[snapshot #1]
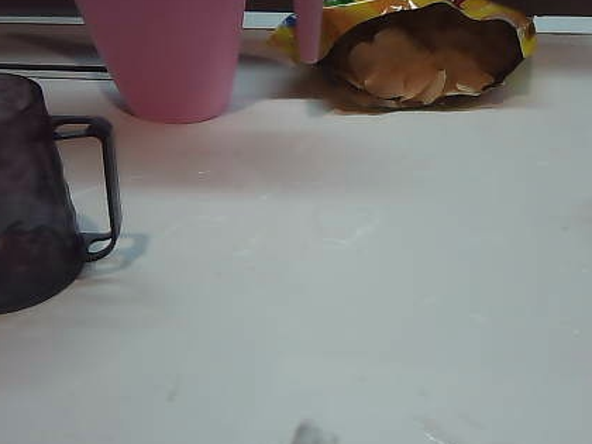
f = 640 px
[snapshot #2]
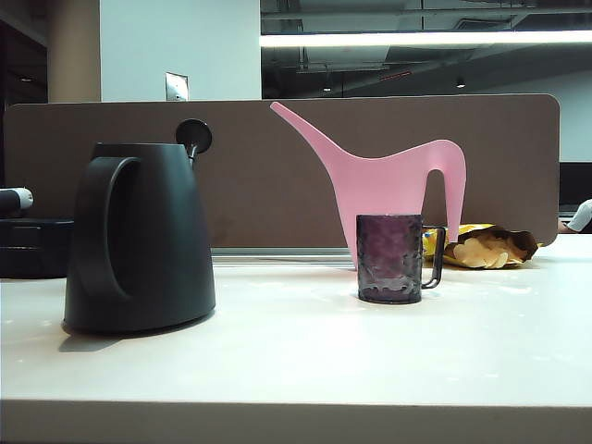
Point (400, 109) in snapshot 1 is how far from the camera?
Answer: about 20.6 in
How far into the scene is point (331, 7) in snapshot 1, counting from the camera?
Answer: about 20.6 in
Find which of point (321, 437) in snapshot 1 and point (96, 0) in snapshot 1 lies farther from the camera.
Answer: point (96, 0) in snapshot 1
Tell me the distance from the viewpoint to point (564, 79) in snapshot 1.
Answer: about 22.3 in
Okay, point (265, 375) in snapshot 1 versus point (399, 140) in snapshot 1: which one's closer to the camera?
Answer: point (265, 375) in snapshot 1
